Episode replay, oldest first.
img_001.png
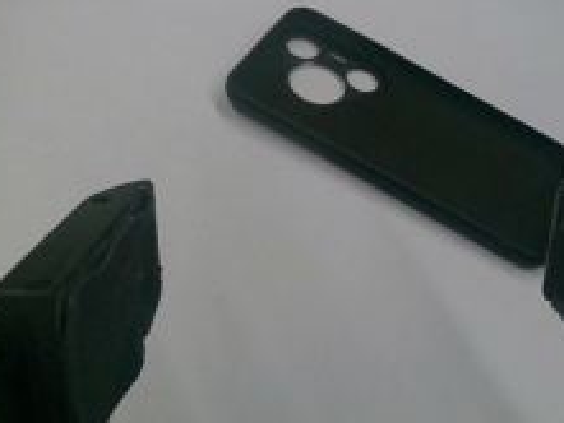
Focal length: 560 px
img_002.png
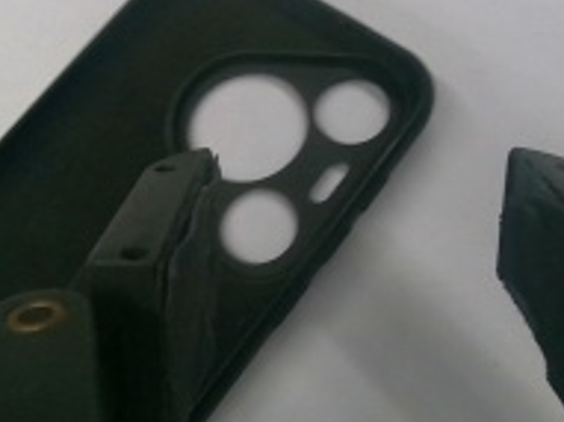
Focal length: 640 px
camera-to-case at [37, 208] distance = 156 mm.
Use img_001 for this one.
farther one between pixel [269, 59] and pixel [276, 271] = Pixel [269, 59].
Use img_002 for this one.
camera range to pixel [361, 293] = 144 mm.
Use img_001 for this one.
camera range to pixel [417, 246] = 235 mm.
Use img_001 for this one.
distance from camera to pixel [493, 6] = 344 mm.
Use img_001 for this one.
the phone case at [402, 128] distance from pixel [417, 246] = 63 mm.
